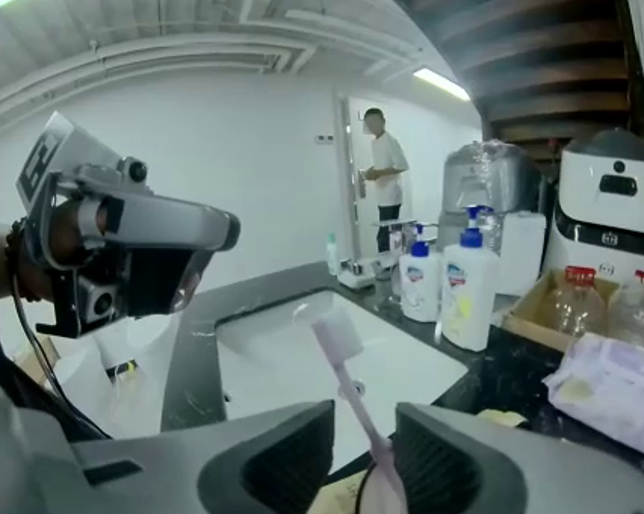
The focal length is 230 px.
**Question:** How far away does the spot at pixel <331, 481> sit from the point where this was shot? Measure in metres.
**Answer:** 0.14 metres.

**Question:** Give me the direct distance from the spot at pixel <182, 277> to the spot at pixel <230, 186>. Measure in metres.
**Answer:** 2.25 metres.

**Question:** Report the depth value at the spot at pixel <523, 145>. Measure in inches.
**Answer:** 58 inches.

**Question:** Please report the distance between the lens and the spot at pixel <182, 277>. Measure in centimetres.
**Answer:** 16 centimetres.

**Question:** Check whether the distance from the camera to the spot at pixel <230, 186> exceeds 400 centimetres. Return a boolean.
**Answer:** False

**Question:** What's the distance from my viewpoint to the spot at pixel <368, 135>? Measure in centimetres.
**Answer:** 258 centimetres.

